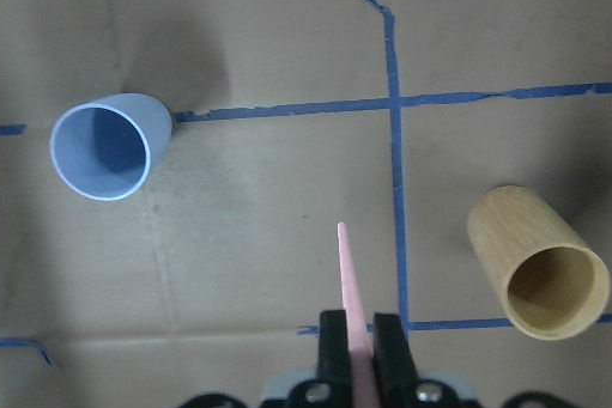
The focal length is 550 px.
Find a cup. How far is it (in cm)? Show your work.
Position in the image: (108, 141)
Edge pixels: (73, 189), (140, 93)
Span in pixels = sqrt((140 - 73)^2 + (189 - 93)^2) = 117 px
Actual span ≈ 9.9 cm
Depth = focal length * actual span / span in pixels = 550 * 9.9 / 117 = 46.5 cm
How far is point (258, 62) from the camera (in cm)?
51.1
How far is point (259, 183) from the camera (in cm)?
54.3
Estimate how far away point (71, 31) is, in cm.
51.1
